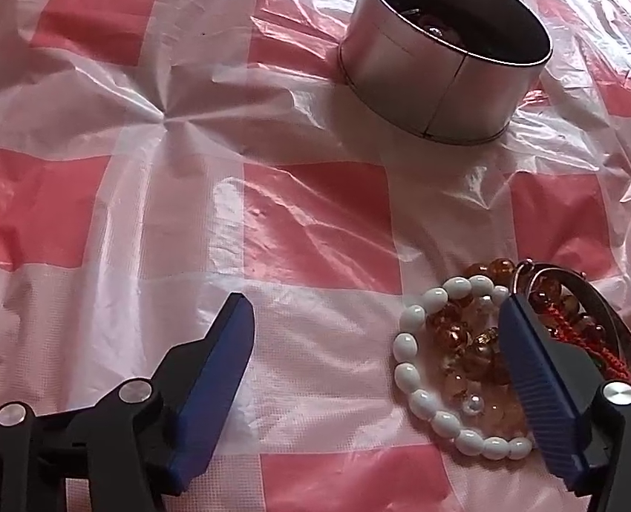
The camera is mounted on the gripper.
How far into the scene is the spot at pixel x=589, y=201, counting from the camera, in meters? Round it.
0.19 m
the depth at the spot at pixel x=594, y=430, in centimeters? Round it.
7 cm
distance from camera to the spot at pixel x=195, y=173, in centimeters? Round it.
17 cm
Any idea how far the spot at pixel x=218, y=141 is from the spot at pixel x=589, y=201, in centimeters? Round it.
17 cm
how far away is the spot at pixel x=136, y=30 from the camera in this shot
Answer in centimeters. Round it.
19 cm
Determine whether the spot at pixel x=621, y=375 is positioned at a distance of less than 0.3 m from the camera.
yes
